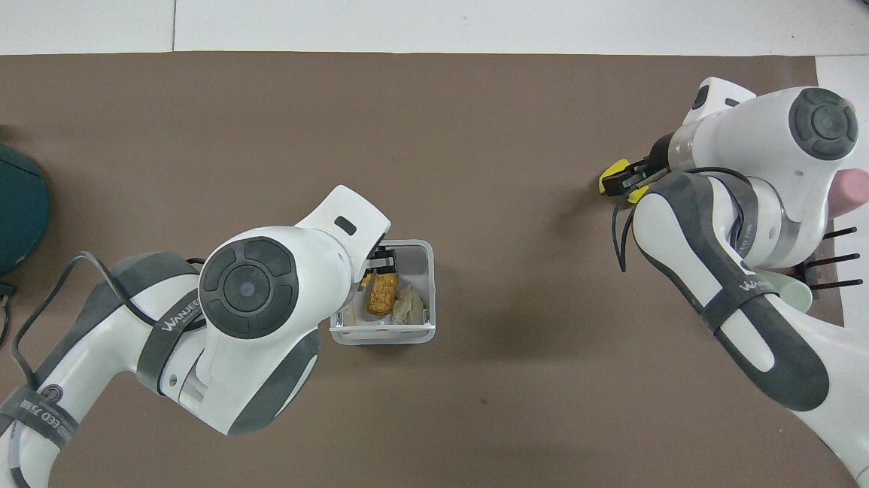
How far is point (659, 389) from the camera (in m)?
0.84
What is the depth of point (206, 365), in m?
0.38
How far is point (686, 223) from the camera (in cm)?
49.6
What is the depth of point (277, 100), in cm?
89.0
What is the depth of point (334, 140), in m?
0.88
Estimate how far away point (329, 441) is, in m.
0.83
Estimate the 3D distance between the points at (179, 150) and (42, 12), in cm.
36.5
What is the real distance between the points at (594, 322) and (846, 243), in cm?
43.9
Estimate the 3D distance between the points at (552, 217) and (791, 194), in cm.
39.3
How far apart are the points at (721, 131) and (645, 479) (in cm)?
55.2
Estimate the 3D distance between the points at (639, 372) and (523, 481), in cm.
25.9
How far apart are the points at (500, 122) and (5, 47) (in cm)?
88.4
